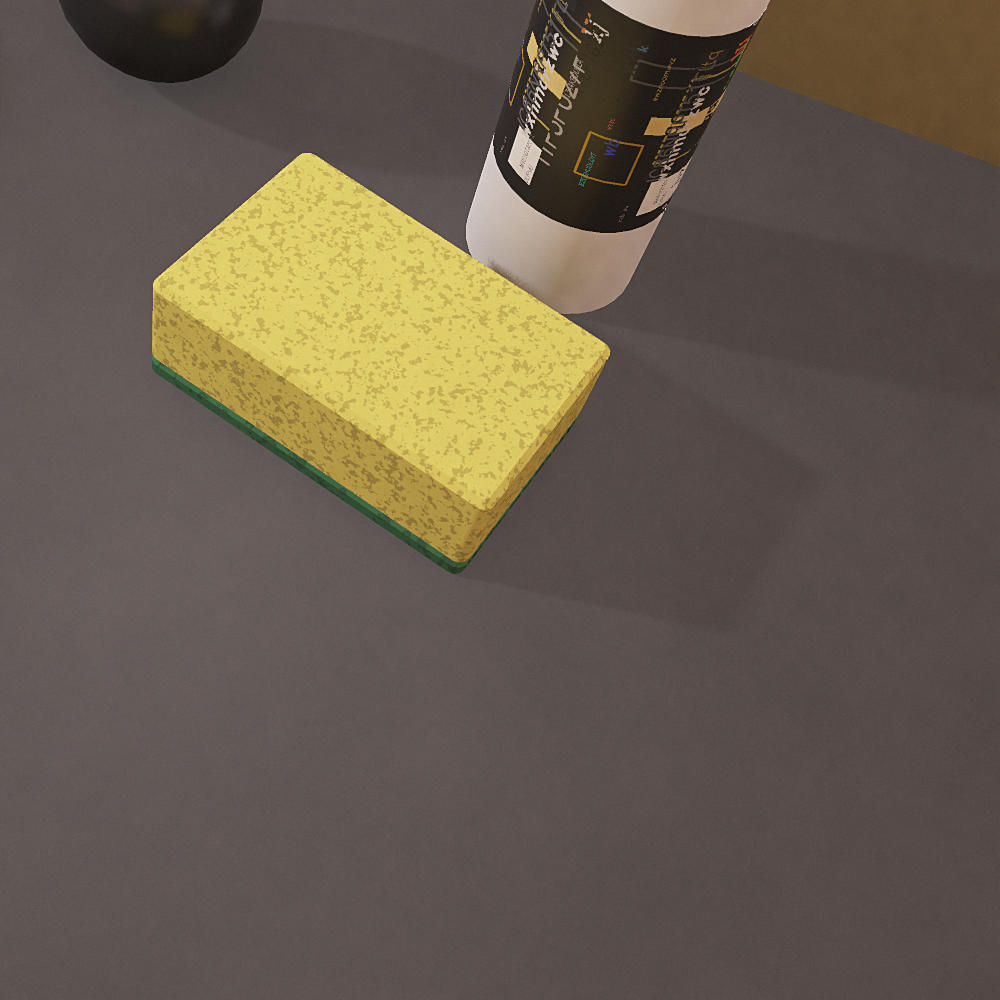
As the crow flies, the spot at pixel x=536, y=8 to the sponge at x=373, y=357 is 10.9 cm.
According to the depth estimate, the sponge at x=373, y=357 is 34.5 cm from the camera.
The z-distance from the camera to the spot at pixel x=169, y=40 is 39.4 cm.
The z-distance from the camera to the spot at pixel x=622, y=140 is 35.7 cm.
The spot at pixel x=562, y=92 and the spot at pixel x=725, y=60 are 4.5 cm apart.
